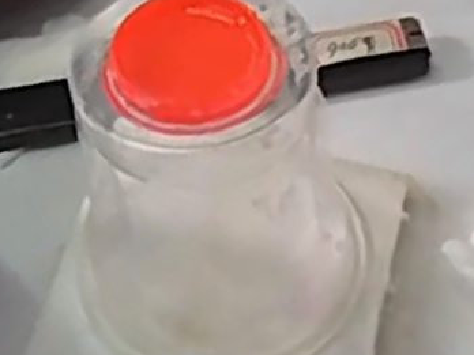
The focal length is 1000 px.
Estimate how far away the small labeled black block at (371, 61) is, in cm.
24.6
